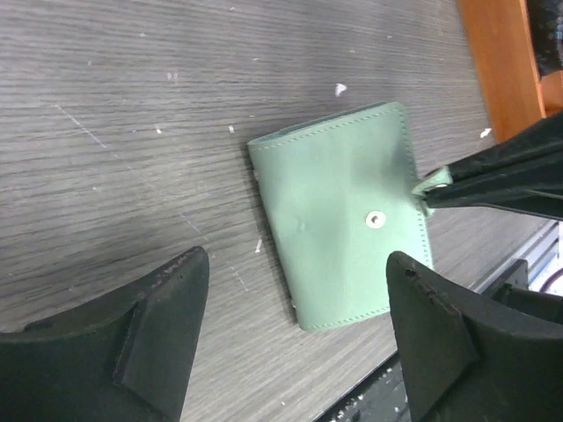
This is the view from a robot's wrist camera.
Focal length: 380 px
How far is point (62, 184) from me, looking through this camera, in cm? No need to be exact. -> Approximately 13 centimeters.
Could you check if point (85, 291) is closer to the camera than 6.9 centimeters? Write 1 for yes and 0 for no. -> 0
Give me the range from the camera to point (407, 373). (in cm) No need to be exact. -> Its depth is about 12 centimeters.
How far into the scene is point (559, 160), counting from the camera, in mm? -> Estimated at 133 millimeters.
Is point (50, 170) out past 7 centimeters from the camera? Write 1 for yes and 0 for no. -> 1
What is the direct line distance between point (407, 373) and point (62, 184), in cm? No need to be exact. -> About 13 centimeters.
